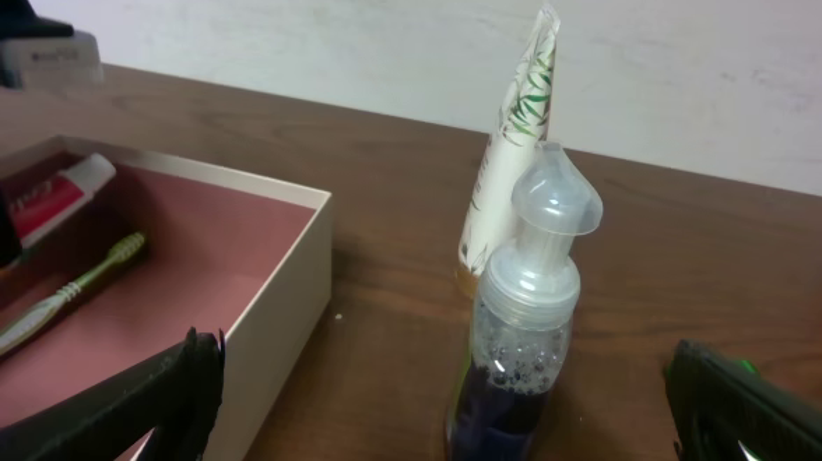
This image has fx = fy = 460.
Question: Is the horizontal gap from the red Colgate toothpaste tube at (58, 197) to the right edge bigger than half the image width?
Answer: Yes.

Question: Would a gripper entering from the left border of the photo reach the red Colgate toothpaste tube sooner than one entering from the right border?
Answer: Yes.

